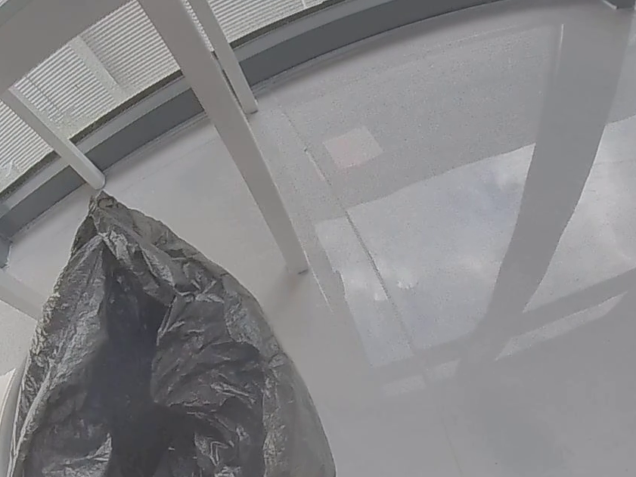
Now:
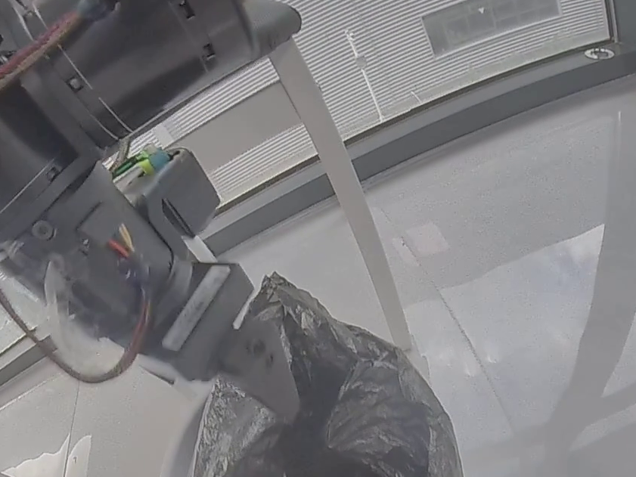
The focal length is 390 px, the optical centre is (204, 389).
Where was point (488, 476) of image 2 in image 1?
[393, 420]
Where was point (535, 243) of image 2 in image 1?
[462, 153]
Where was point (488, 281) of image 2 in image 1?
[406, 195]
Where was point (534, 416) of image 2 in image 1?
[447, 354]
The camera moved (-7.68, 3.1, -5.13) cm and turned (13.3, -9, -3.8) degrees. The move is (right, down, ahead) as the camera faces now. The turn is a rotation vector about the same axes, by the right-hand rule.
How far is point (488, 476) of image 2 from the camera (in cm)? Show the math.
Match in image 1: (393, 420)
Lens distortion: too large to triangulate
Estimated depth ≈ 37.6 cm
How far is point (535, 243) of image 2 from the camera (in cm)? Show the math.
Match in image 1: (462, 153)
Lens distortion: too large to triangulate
Estimated depth ≈ 46.4 cm
